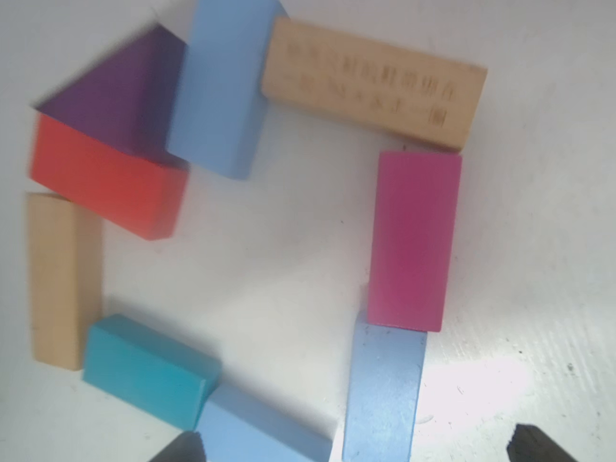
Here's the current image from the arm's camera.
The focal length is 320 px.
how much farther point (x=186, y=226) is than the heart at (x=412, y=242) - 3 centimeters
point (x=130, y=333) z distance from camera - 14 centimeters
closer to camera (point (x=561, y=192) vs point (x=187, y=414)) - point (x=561, y=192)
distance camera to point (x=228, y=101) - 11 centimeters
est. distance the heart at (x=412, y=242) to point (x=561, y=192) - 6 centimeters
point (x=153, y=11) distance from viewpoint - 13 centimeters
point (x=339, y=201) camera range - 13 centimeters
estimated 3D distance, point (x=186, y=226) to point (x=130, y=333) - 5 centimeters
